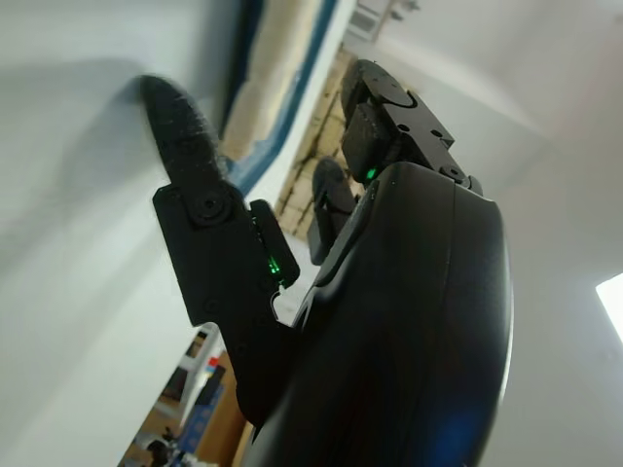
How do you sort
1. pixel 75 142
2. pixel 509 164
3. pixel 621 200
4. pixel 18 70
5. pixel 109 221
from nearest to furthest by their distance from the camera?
pixel 18 70
pixel 75 142
pixel 109 221
pixel 621 200
pixel 509 164

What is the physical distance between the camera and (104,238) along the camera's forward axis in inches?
5.13

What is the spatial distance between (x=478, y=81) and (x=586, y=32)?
3.459 ft

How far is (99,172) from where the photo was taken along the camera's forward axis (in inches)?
4.20

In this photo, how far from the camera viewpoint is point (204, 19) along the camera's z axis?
0.383 feet

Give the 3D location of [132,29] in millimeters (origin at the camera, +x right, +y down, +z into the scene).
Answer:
(-52, -61, 89)

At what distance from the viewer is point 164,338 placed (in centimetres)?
33.5

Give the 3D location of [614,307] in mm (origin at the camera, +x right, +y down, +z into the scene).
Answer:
(2144, 544, 1926)

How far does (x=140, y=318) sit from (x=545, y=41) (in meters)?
4.13

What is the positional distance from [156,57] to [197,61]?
0.03 meters

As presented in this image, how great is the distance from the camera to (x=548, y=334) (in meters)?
2.38

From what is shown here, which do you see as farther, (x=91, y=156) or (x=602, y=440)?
(x=602, y=440)

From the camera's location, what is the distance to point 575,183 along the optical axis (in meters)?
2.67

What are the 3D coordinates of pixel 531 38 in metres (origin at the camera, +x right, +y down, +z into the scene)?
(2.292, -1.896, 2.843)

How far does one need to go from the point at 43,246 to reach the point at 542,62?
4.20 meters

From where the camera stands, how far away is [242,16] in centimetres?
14.0

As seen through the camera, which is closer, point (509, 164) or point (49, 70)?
point (49, 70)

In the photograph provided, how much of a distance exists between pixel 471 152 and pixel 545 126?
817 millimetres

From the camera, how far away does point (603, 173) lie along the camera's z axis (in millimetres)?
2450

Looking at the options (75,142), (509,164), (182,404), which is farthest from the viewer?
(509,164)

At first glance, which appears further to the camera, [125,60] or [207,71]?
[207,71]

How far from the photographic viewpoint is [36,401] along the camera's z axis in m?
0.14

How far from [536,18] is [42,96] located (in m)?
4.07
